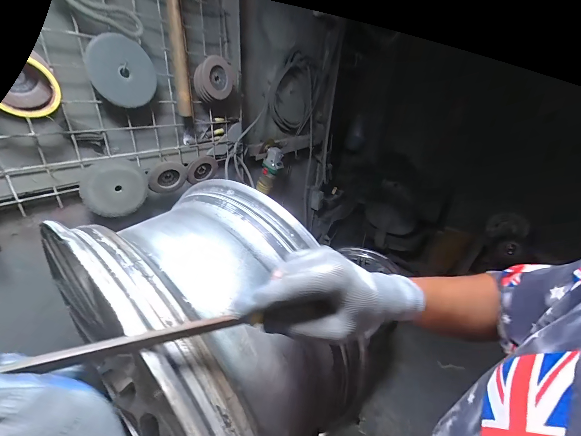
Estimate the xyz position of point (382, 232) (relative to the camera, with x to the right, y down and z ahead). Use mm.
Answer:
(676, 103, 1864)

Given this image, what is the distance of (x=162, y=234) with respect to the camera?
0.344 m

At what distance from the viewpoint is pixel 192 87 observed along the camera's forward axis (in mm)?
636

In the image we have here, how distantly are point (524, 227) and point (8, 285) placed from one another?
2098 millimetres

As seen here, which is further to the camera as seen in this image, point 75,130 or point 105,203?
point 105,203

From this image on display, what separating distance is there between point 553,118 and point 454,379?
4.013ft

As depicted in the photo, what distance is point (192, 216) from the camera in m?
0.390

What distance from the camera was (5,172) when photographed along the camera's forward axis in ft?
1.431

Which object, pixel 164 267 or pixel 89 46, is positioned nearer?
pixel 164 267

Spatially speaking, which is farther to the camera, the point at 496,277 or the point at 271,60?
the point at 271,60

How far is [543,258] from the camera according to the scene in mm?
1316

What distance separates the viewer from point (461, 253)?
188.0 cm

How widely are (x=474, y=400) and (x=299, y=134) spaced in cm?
105.5

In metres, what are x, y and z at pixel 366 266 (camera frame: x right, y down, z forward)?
(0.455, 0.288, 1.523)

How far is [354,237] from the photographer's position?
1.835 m

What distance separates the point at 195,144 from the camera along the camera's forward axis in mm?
691

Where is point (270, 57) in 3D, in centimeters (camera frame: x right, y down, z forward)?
(-6.7, -52.8, 83.7)

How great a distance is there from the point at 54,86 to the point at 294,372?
0.580 meters

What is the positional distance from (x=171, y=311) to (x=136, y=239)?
14.2cm

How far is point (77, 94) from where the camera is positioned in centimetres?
47.6

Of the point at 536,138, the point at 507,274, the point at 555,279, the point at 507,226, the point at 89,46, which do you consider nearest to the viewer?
the point at 555,279

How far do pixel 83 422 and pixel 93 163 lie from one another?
513 mm

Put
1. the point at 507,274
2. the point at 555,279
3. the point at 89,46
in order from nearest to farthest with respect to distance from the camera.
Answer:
the point at 555,279, the point at 507,274, the point at 89,46
